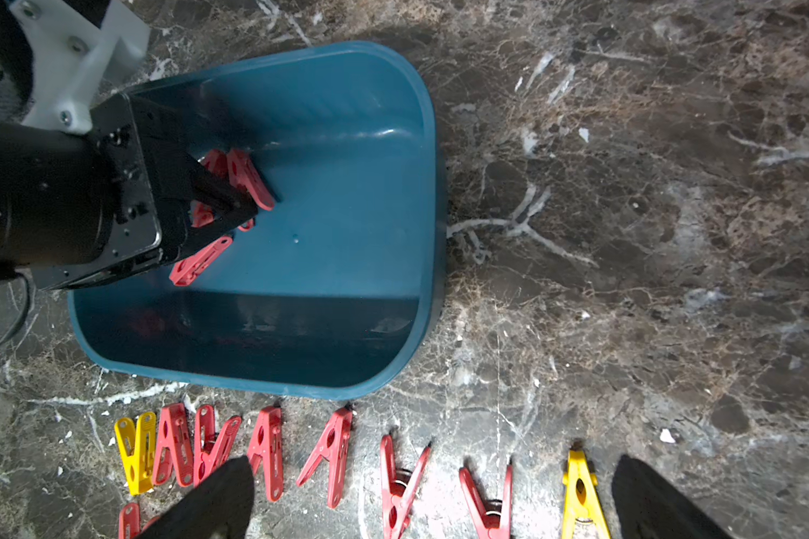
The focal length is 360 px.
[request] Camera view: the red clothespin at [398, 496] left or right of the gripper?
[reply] left
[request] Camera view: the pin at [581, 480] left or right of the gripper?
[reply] right
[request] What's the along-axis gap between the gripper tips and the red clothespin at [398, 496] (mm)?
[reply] 73mm
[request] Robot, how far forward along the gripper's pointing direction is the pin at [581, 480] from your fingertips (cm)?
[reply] 6.4cm
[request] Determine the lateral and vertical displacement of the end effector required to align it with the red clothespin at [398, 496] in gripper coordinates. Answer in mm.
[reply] 20mm left, then 122mm down
